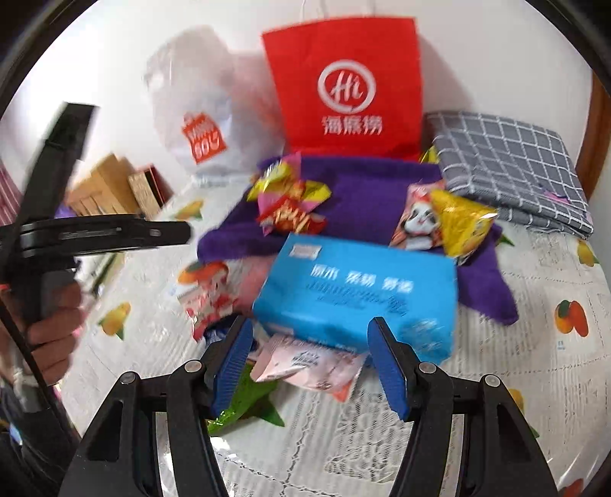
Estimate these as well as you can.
**Let me know the depth of the green packet seen at (244, 405). [cm]**
Roughly 16.0 centimetres from the viewpoint.

**Determine the distance from the red bag seen at (344, 84) to the purple cloth seen at (367, 198). [cm]**
roughly 18.0 centimetres

**Distance, the blue box seen at (358, 290) to the green packet seen at (244, 405) in cm?**
That's roughly 13.1 centimetres.

**The blue box seen at (358, 290) is less than 20 centimetres from camera, true?**
Yes.

**From the camera, how far is the purple cloth seen at (367, 198) in cm?**
Close to 32.9 centimetres.

**Checking: how far is the pink packet seen at (309, 363) from my camera right now in cm?**
The camera is 16.9 centimetres from the pink packet seen at (309, 363).

